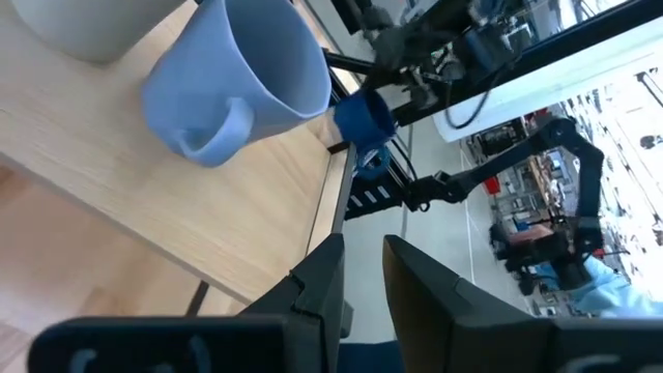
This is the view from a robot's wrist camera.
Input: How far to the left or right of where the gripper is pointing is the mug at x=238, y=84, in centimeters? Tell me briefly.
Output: The left/right gap between the gripper fingers and the mug at x=238, y=84 measures 5.9 centimeters left.
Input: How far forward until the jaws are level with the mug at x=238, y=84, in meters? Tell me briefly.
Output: The approach-axis offset between the TCP and the mug at x=238, y=84 is 0.080 meters.
